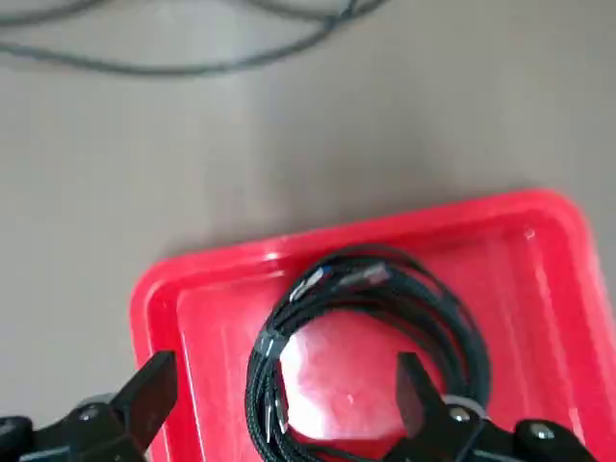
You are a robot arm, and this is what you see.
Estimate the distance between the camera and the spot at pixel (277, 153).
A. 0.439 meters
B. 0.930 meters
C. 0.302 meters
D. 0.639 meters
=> C
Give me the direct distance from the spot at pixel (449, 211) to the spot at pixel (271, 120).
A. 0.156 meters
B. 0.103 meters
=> A
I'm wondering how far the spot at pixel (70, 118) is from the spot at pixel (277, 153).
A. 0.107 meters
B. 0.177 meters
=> B
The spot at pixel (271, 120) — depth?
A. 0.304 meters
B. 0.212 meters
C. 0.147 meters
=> A
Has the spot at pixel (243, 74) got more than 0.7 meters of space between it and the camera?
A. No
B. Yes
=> A
